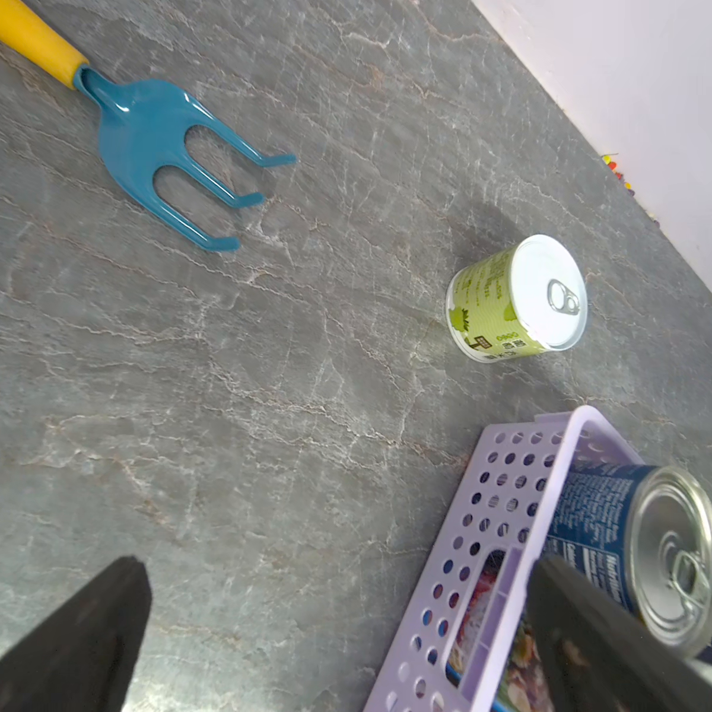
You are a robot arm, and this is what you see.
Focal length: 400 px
16 cm wide hole, the green-labelled can @ column 517, row 298 pass or not
Write 1 for yes and 0 for no. -> 1
From this vantage point, how far off is the green-labelled can @ column 517, row 298? No need to be exact. Tell me briefly. -> About 26 cm.
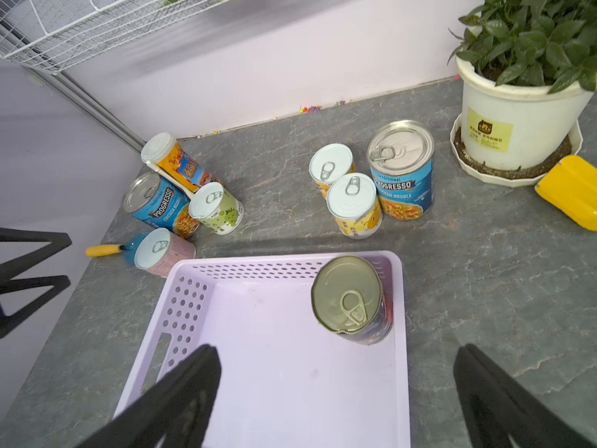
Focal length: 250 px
From this vantage point, how far off is the green-labelled can @ column 217, row 208? No need to be exact. Tell me briefly. -> About 44 cm.
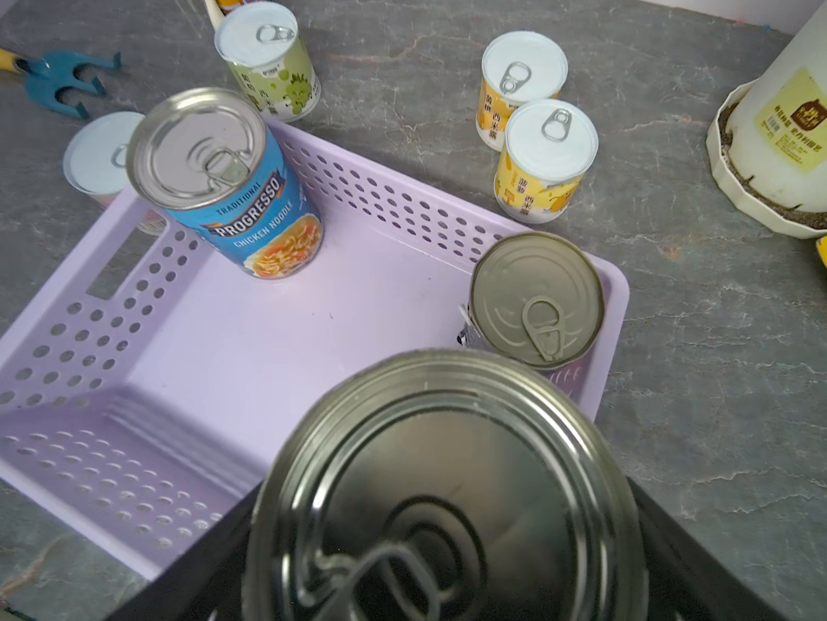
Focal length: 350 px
From this vantage point, how far off is the lavender basket @ column 210, row 350? No need to be exact. Tell me briefly. -> About 29 cm.
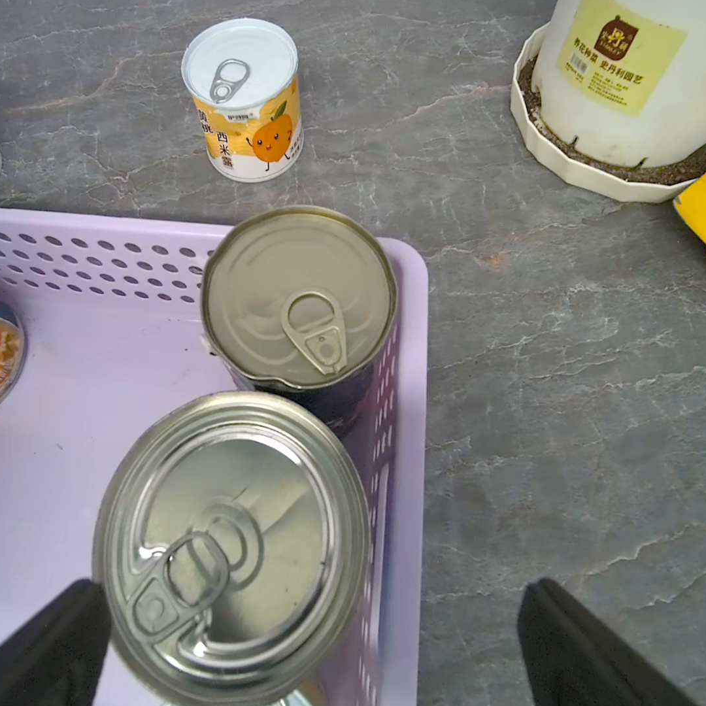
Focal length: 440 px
From this vantage point, how far off is the silver-topped can @ column 233, row 550? No need to be exact. Tell me briefly. -> About 14 cm.
